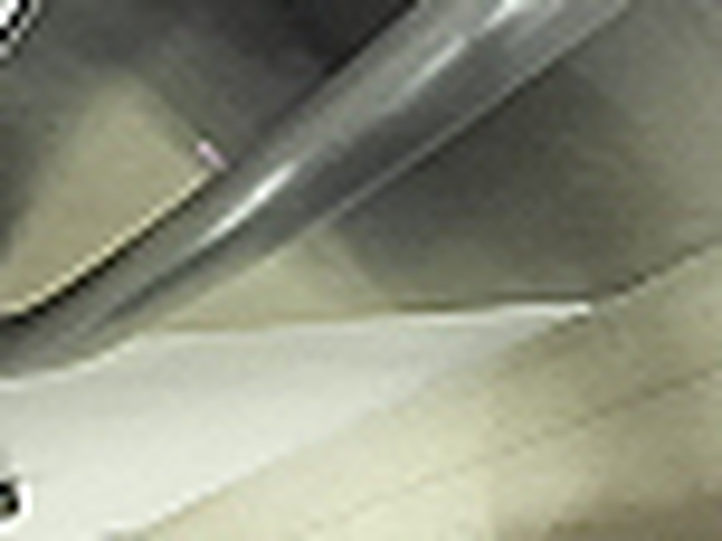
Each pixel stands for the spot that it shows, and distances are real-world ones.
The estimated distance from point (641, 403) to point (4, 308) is 76 centimetres.
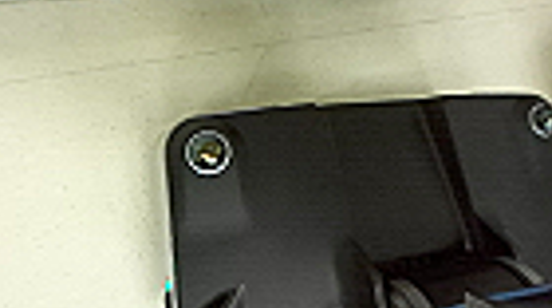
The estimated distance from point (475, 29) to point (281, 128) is 76 centimetres.
